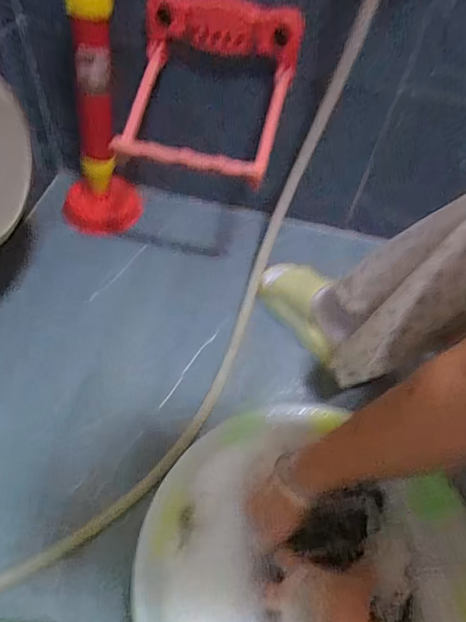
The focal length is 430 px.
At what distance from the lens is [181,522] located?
460mm

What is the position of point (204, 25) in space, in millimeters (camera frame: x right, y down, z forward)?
(-42, -408, 646)

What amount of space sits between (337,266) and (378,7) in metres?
0.468

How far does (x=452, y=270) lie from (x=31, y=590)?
586 millimetres

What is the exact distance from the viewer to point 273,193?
34.29 inches

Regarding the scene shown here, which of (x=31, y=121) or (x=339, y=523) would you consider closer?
(x=339, y=523)

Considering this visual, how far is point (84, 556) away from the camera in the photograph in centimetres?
50.5

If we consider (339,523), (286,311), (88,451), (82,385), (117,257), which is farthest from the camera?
(117,257)

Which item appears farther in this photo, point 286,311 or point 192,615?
point 286,311

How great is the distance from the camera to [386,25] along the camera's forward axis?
582 mm

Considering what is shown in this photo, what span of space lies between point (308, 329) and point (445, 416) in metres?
0.387

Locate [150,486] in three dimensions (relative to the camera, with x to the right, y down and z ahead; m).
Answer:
(-0.108, 0.230, 0.546)

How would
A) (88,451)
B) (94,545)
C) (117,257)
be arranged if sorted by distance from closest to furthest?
(94,545), (88,451), (117,257)

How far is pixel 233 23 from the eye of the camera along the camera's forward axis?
661mm

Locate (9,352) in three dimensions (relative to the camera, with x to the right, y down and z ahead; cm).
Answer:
(-34.0, 6.4, 64.2)

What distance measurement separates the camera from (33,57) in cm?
77.2

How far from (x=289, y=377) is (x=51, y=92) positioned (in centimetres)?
70.0

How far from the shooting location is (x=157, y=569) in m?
0.432

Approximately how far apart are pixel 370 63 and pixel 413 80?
0.267 ft

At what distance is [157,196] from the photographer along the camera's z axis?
864mm

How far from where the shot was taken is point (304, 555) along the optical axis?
0.425 meters

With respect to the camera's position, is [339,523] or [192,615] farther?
[339,523]

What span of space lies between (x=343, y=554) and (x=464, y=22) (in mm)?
678
